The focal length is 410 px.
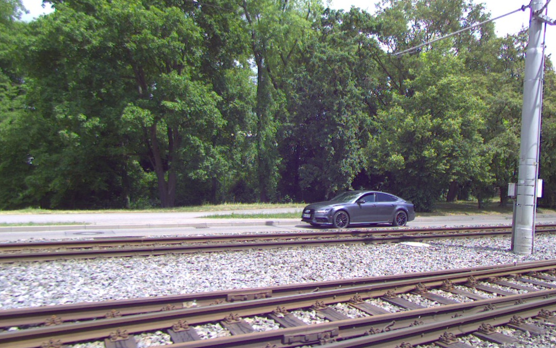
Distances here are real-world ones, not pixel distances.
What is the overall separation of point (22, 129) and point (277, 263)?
2844cm

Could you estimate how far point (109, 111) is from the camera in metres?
20.2

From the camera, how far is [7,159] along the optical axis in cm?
2963

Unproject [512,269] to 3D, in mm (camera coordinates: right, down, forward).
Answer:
(4273, 1665, 7309)

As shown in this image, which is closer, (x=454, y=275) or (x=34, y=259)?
(x=454, y=275)

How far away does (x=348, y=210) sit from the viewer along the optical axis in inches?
605

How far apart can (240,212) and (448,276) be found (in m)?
12.7

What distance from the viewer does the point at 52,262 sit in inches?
286

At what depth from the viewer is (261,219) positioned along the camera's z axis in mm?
16495

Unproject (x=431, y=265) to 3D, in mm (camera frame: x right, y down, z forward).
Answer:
(2945, 1690, 7778)

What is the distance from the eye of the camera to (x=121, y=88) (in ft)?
65.6

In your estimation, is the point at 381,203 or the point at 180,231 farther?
the point at 381,203

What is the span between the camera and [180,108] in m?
20.3

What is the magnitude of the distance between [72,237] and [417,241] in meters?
8.66

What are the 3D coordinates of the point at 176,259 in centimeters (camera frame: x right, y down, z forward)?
(-189, 155, 780)

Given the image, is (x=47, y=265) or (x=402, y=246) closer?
(x=47, y=265)

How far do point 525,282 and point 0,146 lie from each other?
33462mm

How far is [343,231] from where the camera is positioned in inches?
495

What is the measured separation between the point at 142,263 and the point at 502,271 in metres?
6.31

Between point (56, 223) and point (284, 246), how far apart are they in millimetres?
8052

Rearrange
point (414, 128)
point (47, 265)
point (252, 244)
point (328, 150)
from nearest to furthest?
1. point (47, 265)
2. point (252, 244)
3. point (414, 128)
4. point (328, 150)

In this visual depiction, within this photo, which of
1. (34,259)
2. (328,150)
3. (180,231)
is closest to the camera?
(34,259)

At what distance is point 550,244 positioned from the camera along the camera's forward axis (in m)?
10.6
